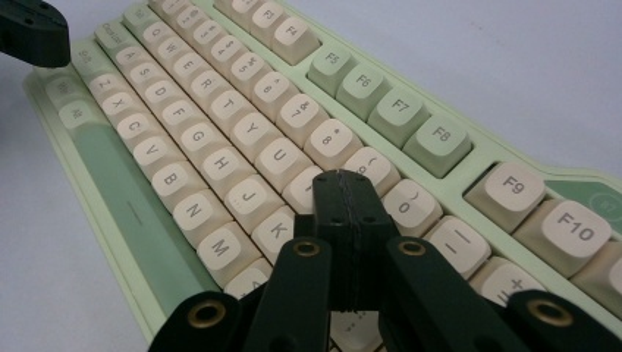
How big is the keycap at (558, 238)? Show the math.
Actual span ≈ 1.9 cm
Endpoints: (544, 258), (584, 206)
Apparent span = sqrt((584 - 544)^2 + (258 - 206)^2) = 66 px
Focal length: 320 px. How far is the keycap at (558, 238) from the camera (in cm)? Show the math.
Depth = focal length * actual span / apparent span = 320 * 1.9 / 66 = 9.2 cm
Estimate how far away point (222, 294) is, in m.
0.06
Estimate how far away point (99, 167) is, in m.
0.14
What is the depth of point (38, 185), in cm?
17.0
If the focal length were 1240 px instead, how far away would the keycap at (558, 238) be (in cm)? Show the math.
Depth = focal length * actual span / apparent span = 1240 * 1.9 / 66 = 35.7 cm
